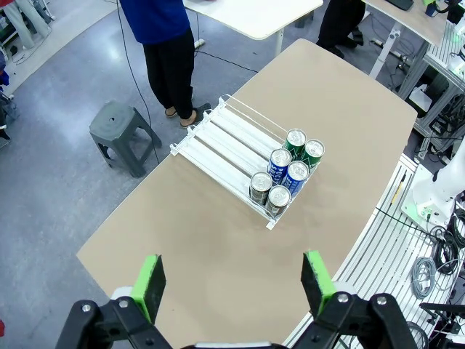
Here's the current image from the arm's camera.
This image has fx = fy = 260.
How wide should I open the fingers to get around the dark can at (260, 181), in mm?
Around 46 millimeters.
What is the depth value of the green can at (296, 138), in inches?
Around 25.2 inches.
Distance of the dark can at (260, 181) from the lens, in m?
Around 0.615 meters.
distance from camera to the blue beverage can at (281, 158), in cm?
Around 61.8 centimeters.
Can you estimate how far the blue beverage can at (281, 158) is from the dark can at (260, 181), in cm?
Around 7.6 centimeters.
